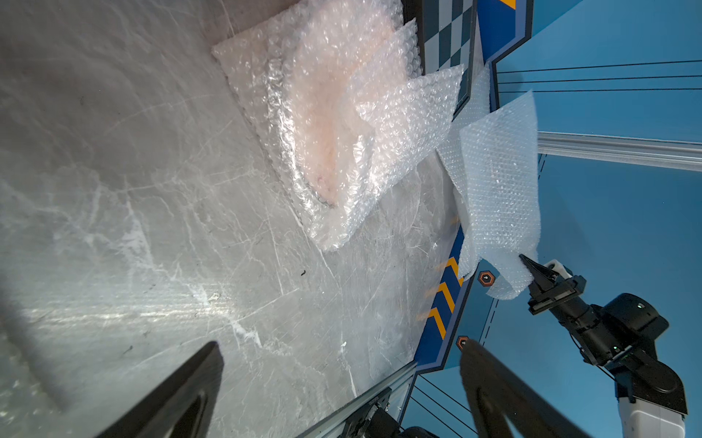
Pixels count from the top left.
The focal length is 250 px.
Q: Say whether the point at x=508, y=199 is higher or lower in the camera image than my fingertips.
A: higher
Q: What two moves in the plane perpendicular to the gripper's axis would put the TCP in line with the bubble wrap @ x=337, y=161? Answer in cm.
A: 0.4 cm left and 4.2 cm up
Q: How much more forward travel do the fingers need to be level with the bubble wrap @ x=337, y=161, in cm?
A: 10.7 cm
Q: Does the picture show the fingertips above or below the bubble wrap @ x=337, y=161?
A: below
